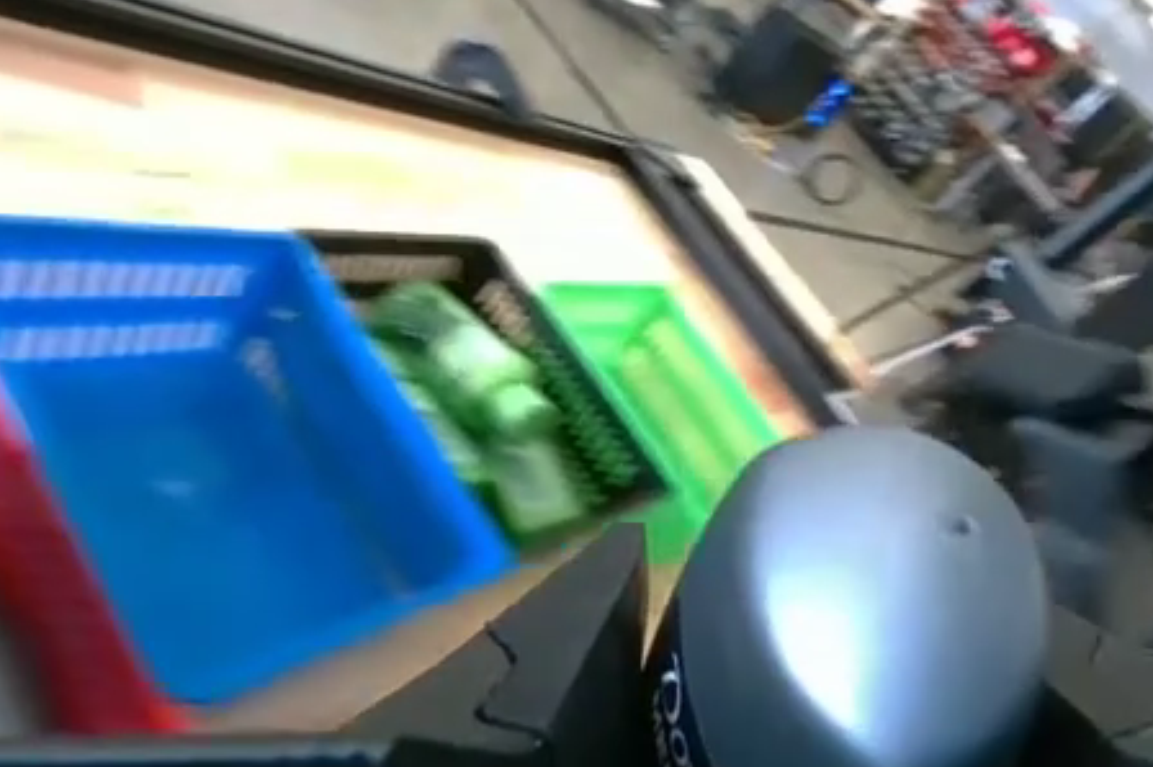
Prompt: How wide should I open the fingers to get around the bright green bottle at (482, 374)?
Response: 3.5 cm.

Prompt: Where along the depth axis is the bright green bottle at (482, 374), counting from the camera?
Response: 34.2 cm.

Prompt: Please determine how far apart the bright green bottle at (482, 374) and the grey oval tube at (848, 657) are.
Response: 29.6 cm.

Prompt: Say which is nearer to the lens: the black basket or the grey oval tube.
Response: The grey oval tube.

